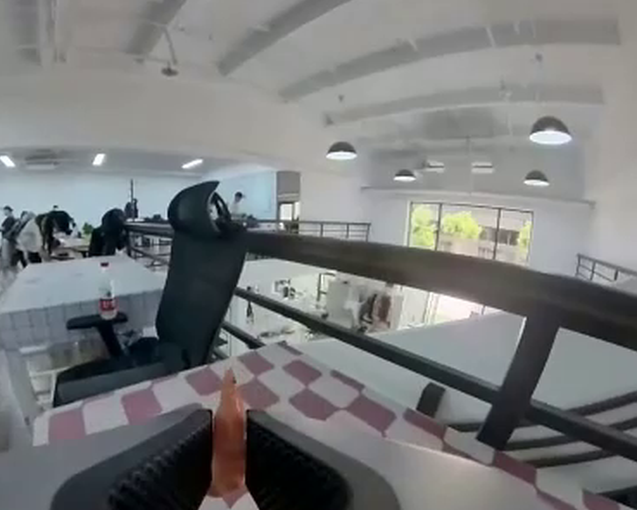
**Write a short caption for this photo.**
Gripper holding an orange object above a checkered cloth

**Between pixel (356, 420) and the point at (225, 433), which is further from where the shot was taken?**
pixel (356, 420)

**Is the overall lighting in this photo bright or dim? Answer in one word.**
Bright

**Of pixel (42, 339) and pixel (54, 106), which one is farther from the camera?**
pixel (54, 106)

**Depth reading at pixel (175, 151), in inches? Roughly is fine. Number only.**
141

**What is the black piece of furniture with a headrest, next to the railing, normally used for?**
It is normally used for sitting on, such as at a desk.

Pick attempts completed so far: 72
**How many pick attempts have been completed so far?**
72 pick attempts

